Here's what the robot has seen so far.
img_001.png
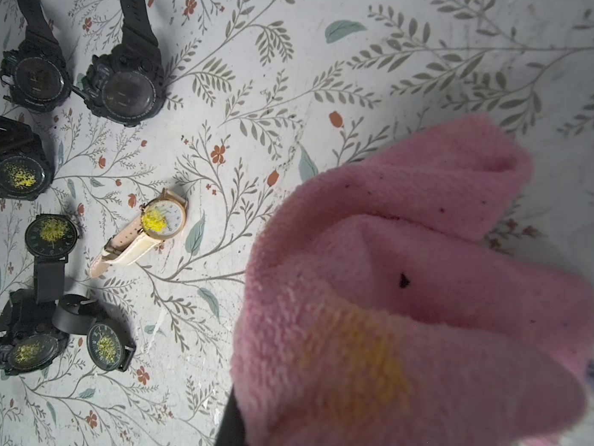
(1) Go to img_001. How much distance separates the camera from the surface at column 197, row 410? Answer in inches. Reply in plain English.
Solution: About 8.2 inches.
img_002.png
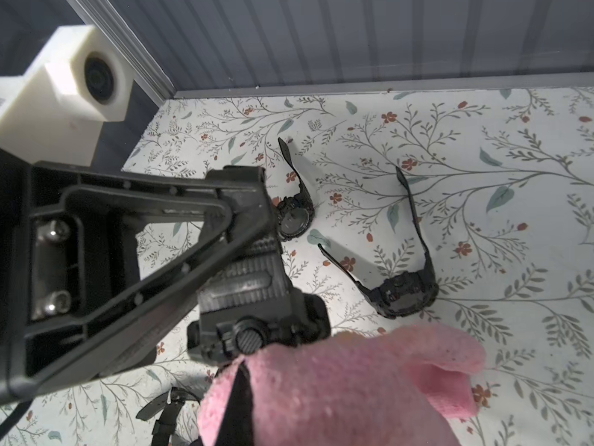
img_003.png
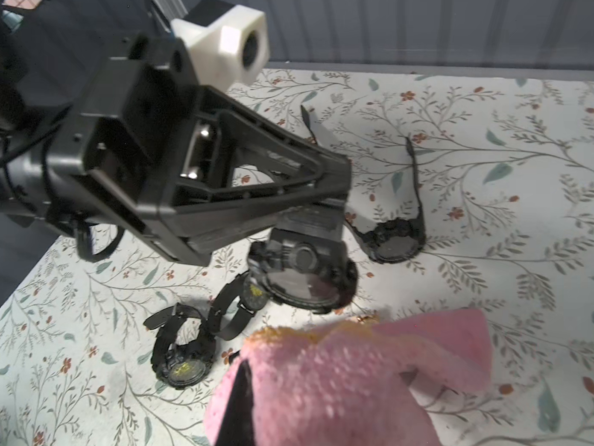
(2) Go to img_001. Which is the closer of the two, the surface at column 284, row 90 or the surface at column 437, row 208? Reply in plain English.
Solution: The surface at column 437, row 208, by the look of it.
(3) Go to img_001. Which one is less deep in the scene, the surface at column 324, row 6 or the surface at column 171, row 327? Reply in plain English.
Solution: Pretty sure it's the surface at column 324, row 6.
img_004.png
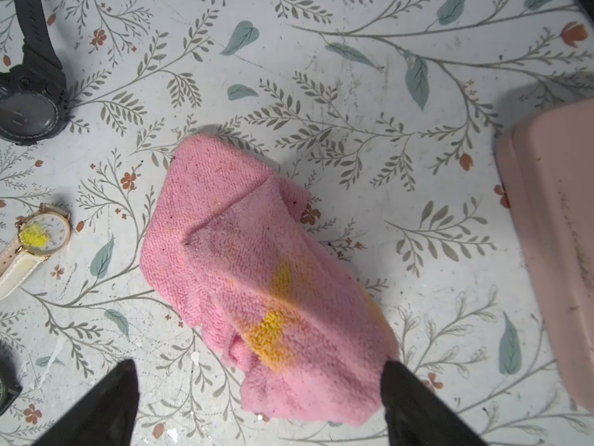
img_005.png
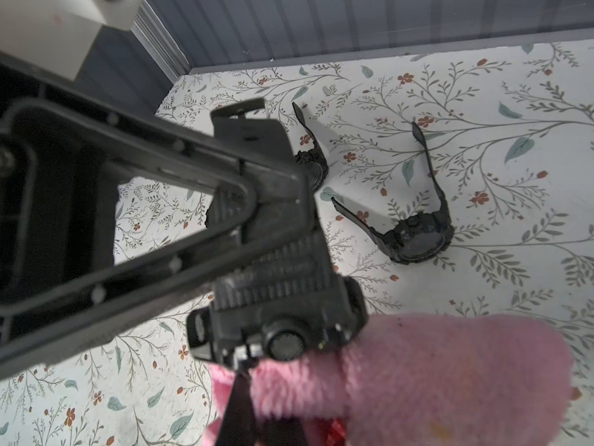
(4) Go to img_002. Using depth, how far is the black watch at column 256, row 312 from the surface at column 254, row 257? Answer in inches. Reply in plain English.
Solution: Roughly 0.7 inches.
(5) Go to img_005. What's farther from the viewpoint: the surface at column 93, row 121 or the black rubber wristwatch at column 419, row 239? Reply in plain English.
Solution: Farther: the black rubber wristwatch at column 419, row 239
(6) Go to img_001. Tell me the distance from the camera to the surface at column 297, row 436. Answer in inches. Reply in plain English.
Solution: 2.5 inches from the camera.
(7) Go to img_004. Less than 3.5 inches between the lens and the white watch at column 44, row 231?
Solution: No
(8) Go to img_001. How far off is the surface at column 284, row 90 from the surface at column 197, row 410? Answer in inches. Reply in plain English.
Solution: 8.6 inches
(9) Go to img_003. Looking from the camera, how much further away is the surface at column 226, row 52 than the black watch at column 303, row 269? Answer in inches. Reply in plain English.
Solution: 1.4 inches farther.
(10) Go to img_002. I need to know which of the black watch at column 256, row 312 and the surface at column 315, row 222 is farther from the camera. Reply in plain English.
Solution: The surface at column 315, row 222, I'd say.
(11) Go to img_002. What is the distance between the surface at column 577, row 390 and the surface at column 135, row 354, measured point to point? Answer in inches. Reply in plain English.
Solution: Approximately 11.7 inches.
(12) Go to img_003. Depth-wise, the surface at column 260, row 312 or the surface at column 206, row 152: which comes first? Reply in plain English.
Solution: The surface at column 206, row 152, I think.
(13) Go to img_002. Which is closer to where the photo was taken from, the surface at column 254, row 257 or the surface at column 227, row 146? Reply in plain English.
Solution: Closer: the surface at column 254, row 257
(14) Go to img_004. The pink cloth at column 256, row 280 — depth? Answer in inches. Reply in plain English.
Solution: Depth: 5.8 inches.
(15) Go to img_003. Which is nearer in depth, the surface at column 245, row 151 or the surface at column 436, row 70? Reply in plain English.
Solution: The surface at column 245, row 151 is nearer the lens.
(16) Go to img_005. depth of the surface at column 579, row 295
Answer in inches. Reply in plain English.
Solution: It's about 9.5 inches away.
